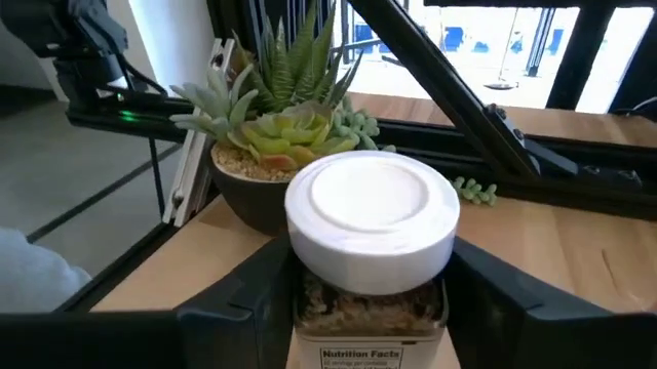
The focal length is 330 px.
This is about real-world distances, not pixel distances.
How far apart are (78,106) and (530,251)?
0.475 m

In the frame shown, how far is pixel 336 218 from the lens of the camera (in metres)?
0.073

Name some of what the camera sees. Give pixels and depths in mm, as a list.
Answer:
- potted plant (293, 129): 181 mm
- white-lidded spice jar (371, 241): 70 mm

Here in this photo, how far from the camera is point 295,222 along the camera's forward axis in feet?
0.247

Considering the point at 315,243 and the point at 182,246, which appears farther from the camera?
the point at 182,246

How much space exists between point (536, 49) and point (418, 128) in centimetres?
274.7

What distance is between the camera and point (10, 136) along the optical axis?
1.937 meters

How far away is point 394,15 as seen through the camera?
0.683 feet

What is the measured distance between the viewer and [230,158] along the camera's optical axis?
19.5cm

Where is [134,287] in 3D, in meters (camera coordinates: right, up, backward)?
(-0.120, -0.061, -0.198)

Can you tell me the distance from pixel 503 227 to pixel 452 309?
0.163 metres

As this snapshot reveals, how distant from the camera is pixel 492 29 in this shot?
8.140 feet

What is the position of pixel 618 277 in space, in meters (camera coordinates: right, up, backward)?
(0.161, -0.052, -0.187)

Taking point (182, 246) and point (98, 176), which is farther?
point (98, 176)

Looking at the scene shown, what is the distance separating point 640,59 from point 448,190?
0.620m

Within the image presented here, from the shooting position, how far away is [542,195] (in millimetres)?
237

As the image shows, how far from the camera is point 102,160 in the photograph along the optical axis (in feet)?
5.360
